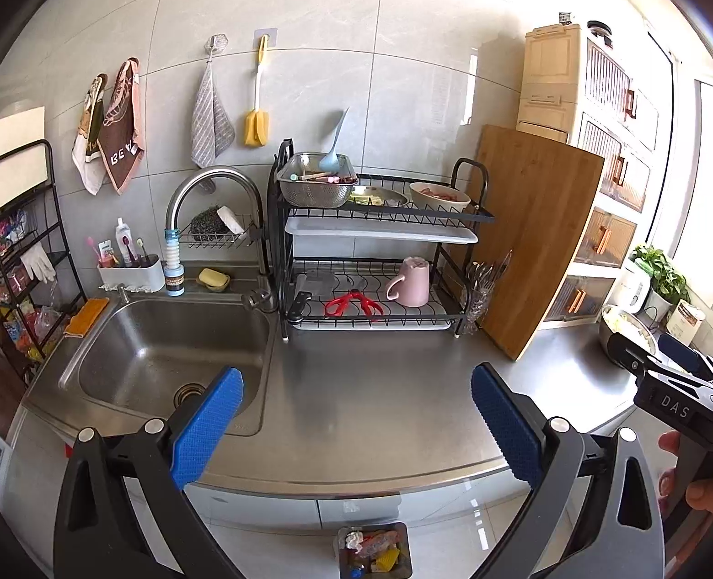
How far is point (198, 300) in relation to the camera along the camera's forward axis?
0.70 m

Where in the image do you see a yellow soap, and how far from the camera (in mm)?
(213, 278), 712 mm

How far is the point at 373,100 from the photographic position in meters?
0.56

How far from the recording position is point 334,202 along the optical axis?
15.91 inches

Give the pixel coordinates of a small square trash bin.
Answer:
(376,576)

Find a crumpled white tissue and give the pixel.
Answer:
(354, 538)

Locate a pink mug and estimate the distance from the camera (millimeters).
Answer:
(410, 284), 653 millimeters

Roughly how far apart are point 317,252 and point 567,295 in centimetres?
73.2

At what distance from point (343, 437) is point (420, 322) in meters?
0.32

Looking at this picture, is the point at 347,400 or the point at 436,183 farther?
the point at 436,183

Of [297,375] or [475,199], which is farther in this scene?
[475,199]

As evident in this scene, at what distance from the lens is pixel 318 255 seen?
2.540ft

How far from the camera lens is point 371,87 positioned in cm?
53.6

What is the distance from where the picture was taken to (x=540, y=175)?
474 mm

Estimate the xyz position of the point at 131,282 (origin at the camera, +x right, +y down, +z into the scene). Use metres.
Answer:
(-0.679, -0.021, 0.652)

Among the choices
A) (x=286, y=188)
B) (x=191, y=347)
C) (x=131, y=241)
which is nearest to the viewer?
(x=286, y=188)

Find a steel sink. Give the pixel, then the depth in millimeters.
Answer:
(171,354), 762 millimeters

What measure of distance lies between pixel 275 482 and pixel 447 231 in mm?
537

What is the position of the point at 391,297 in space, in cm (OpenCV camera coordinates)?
(8.3, 2.0, 67.3)

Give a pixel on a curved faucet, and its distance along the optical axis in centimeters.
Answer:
[215, 173], 45.3 centimeters

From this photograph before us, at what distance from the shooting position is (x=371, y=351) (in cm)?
59.7

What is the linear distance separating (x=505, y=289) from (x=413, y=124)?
0.46 metres

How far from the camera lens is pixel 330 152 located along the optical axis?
22.69 inches
